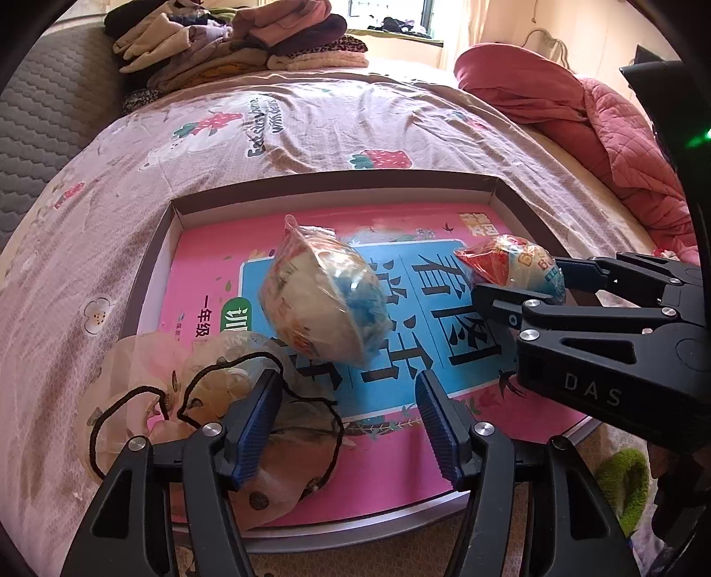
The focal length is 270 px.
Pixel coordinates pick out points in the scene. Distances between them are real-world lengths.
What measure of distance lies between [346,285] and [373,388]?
6.1cm

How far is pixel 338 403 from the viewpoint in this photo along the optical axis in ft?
0.419

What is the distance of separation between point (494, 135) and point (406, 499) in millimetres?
531

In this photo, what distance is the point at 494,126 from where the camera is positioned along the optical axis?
1.313ft

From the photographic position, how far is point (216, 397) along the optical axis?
0.094 meters

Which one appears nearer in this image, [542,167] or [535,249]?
[535,249]

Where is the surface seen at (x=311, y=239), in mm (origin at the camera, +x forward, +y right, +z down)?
(109, -16, -27)

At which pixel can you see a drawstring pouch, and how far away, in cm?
(186, 399), 8.6 cm

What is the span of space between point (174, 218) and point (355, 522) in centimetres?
23.6

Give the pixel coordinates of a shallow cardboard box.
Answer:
(329,189)

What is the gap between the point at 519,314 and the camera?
11.2 cm

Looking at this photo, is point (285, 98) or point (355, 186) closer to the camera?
point (355, 186)

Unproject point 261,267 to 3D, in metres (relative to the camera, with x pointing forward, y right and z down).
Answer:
(0.176, -0.060, -0.025)

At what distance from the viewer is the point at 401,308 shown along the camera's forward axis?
162 mm

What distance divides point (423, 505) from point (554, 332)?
94 millimetres

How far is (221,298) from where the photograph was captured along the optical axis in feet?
0.527

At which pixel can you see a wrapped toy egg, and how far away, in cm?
[321, 302], 9.7 cm

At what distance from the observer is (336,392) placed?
0.430ft

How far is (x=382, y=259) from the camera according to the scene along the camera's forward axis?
0.605 feet

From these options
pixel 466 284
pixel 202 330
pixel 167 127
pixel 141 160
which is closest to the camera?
pixel 202 330

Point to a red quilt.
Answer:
(577,106)
